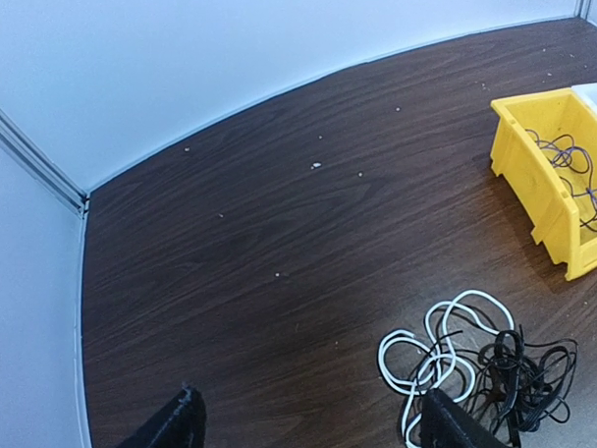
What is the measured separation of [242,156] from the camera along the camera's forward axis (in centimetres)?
43.2

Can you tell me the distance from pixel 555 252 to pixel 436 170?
0.511 ft

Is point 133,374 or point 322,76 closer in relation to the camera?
point 133,374

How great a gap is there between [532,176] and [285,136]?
11.95 inches

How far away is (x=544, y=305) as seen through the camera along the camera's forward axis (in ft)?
0.768

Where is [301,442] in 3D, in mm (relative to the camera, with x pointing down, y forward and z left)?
(180, 232, -2)

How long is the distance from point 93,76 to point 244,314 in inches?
15.82

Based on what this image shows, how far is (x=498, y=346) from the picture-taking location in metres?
0.211

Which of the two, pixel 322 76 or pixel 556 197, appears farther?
pixel 322 76

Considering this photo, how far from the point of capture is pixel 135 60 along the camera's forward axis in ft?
1.314

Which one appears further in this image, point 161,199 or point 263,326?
point 161,199

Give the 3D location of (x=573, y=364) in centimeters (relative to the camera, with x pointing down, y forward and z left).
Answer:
(11.9, 19.7, -23.7)

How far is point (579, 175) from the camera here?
0.276 metres

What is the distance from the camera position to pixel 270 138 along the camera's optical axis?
1.435 ft

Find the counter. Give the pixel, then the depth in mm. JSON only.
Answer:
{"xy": [281, 188], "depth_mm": 382}

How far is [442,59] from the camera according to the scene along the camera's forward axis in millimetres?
451

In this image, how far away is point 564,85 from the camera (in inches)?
14.33

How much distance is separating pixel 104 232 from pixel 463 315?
47.2 centimetres
